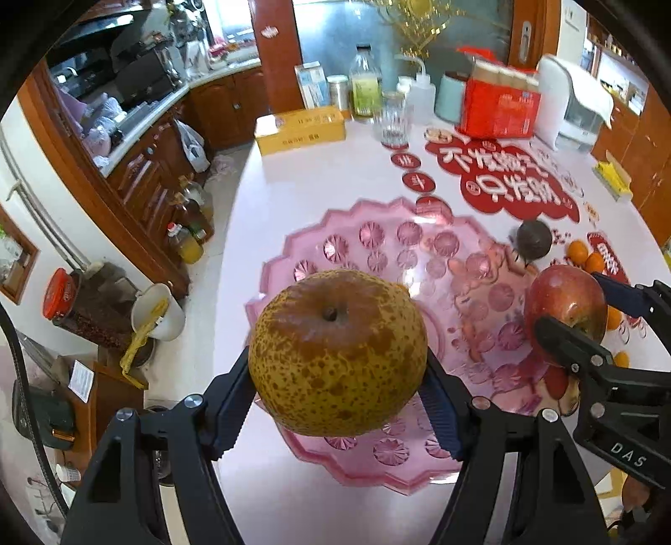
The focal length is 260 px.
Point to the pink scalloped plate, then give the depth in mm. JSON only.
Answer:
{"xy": [378, 247], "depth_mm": 280}

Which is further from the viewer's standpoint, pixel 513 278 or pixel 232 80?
pixel 232 80

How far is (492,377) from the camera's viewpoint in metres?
0.195

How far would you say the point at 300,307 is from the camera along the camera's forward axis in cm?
8.6

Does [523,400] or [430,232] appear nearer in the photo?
[523,400]

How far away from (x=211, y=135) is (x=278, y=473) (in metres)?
2.229

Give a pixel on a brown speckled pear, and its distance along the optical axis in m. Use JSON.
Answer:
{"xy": [338, 352], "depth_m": 0.072}

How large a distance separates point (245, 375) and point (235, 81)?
2072 millimetres

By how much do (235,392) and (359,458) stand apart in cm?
13.1

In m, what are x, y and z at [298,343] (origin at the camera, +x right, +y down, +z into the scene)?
(-0.011, 0.018, 0.075)

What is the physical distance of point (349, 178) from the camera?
1.310ft

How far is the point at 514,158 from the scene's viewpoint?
42.7cm

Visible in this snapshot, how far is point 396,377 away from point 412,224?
8.99 inches

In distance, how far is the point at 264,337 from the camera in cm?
8.2

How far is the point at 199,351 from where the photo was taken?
1.016 metres

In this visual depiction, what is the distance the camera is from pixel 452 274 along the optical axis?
0.858 feet

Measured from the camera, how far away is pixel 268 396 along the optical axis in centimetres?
7.7

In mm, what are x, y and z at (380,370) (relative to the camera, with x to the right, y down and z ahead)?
(13, 25, 72)

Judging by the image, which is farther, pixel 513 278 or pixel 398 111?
pixel 398 111
